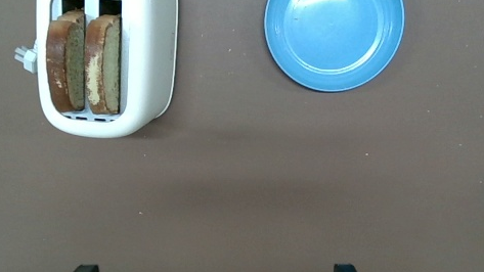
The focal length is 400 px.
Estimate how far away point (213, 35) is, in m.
0.593
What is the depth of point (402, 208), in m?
0.645
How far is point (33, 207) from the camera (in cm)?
65.8
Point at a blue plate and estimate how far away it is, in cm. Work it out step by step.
Location: (336, 15)
Edge pixels: (265, 20), (403, 20)
Size in pixels = 403 - 265 = 138 px
Actual size ≈ 19.6 cm
Distance = focal length × actual size / size in pixels = 400 × 19.6 / 138 = 56.8 cm
